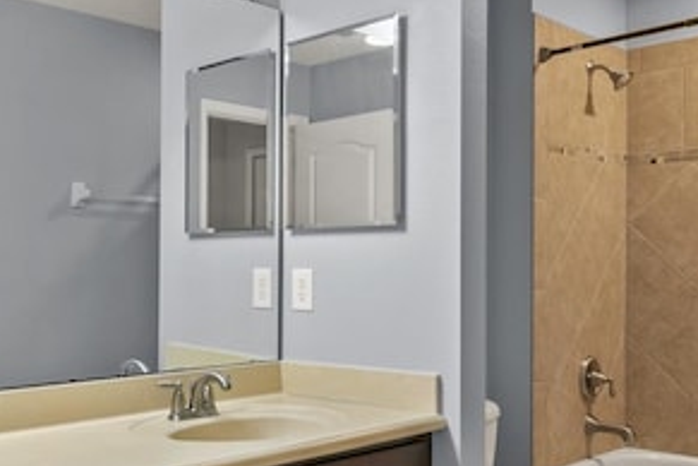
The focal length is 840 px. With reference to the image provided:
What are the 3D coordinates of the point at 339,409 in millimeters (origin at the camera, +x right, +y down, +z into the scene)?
(-29, 480, 2281)

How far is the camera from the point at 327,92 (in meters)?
2.53

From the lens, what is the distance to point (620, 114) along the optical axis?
4065mm

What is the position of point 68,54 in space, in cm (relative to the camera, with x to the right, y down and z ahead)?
(-70, -45, 205)

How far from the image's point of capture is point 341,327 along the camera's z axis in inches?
95.9

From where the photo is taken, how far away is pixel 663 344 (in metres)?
3.92

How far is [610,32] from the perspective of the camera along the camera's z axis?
4.07 m

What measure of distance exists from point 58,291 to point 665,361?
9.36 ft

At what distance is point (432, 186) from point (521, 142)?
4.31ft

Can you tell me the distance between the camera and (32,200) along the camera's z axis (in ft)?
6.31

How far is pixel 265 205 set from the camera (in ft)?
8.45

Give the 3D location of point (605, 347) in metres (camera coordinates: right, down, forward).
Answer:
(1.08, 0.51, 3.90)

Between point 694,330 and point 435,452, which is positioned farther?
point 694,330

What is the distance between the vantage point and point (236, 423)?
2.15m

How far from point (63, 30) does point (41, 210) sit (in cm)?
45

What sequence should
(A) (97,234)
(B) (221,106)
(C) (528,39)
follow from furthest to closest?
(C) (528,39), (B) (221,106), (A) (97,234)

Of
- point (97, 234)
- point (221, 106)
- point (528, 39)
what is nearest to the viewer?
point (97, 234)

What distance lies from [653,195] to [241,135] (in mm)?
2178

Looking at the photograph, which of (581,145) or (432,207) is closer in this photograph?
(432,207)

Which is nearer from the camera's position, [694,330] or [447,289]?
[447,289]

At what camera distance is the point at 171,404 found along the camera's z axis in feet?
7.11

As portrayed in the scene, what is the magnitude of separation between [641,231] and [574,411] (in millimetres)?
871

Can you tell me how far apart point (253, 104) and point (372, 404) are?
966 mm
